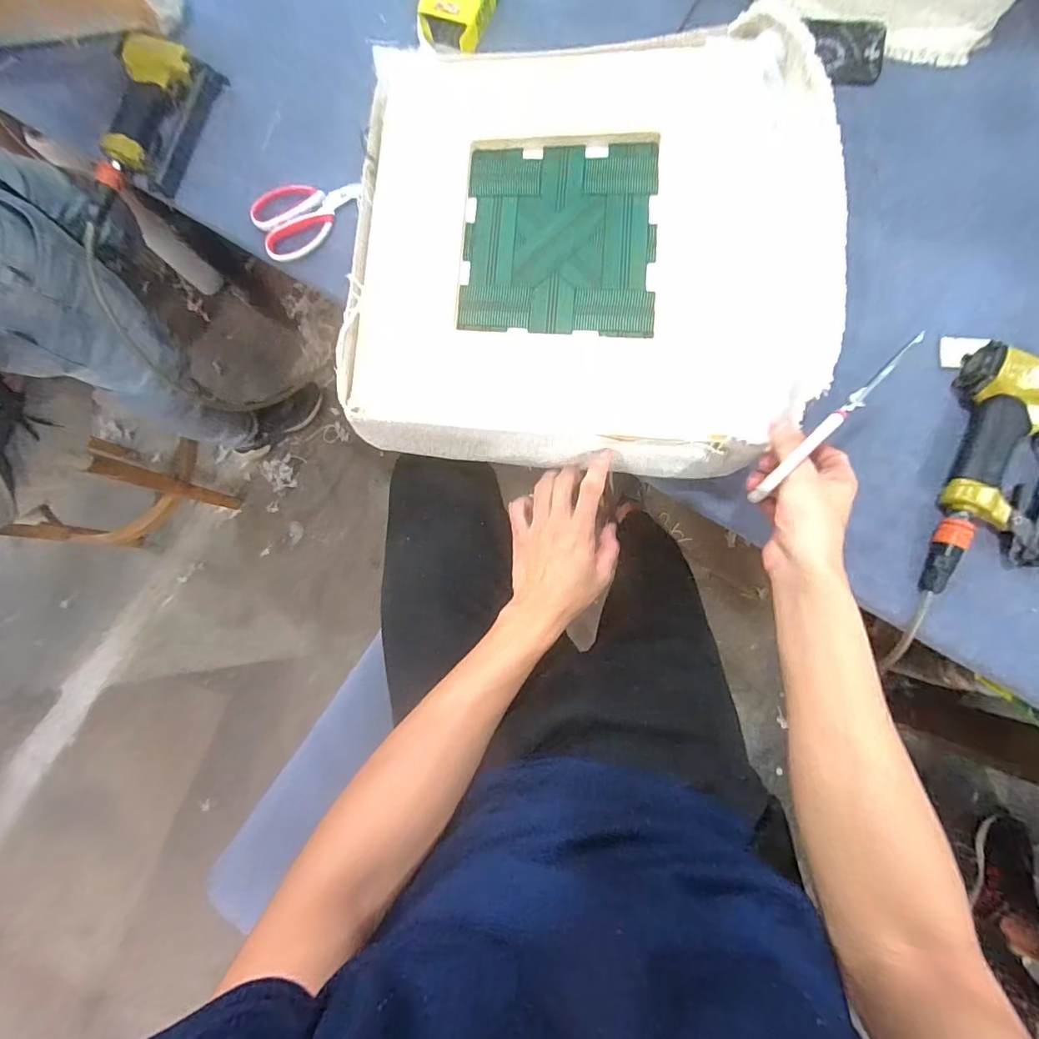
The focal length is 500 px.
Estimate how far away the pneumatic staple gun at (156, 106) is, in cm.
65.8
